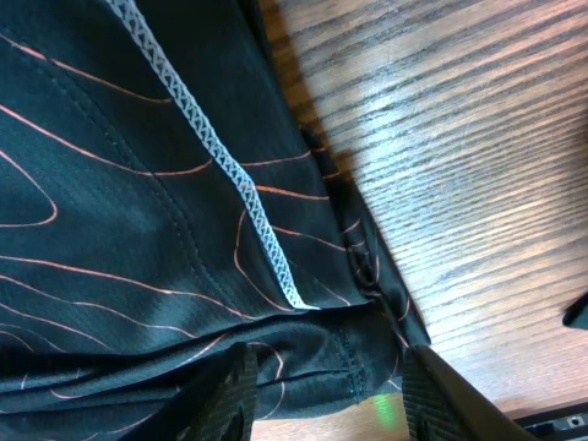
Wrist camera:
Prompt: Give the two-axis move, ignoring depth, that centers the gripper on the black fabric near (x=104, y=289).
Response: Correction is 6 centimeters to the left and 1 centimeter up.

Prompt: How much farther forward along the approach axis is the black fabric near (x=104, y=289) than the fingertips?
Response: I'd say 2 centimeters.

